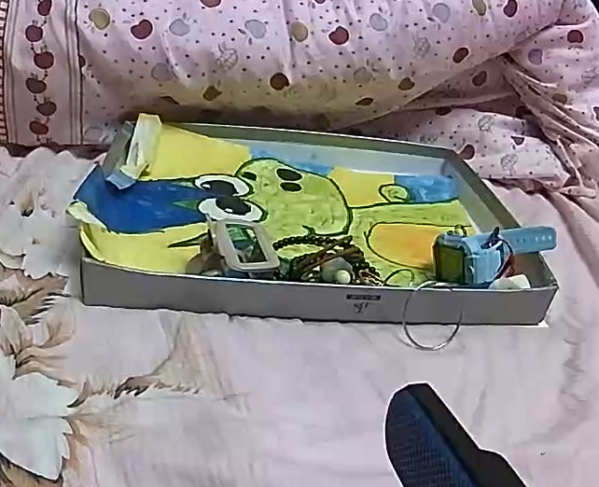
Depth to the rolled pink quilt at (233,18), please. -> 19.6 inches
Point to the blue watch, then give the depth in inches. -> (485,251), 15.8 inches
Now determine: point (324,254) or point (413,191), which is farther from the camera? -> Point (413,191)
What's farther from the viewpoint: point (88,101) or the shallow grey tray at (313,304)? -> Point (88,101)
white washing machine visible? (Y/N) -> N
